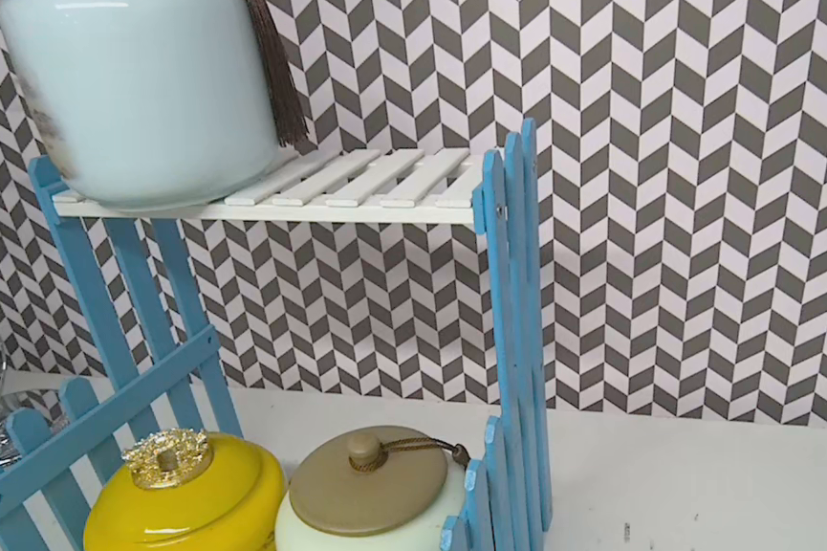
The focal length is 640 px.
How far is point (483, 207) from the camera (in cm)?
30.4
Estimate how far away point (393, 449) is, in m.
0.40
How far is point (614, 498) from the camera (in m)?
0.54
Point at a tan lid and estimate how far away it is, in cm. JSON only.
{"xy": [368, 481], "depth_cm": 38.2}
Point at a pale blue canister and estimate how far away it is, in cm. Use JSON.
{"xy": [125, 18], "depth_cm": 31.1}
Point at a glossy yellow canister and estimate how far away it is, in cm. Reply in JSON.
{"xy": [183, 517], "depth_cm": 38.9}
